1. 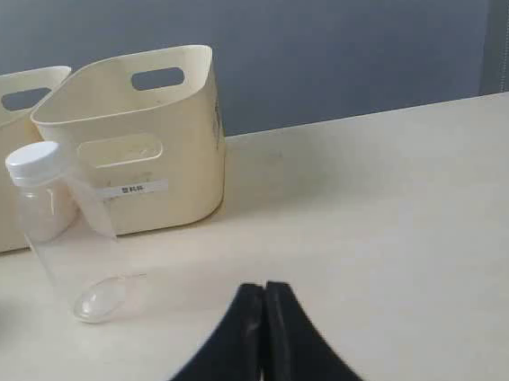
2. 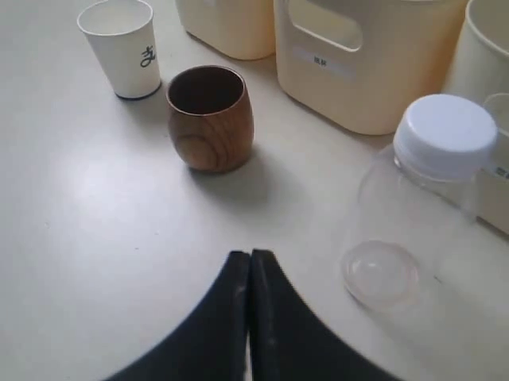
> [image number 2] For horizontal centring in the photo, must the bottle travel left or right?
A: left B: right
A
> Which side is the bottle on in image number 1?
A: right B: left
B
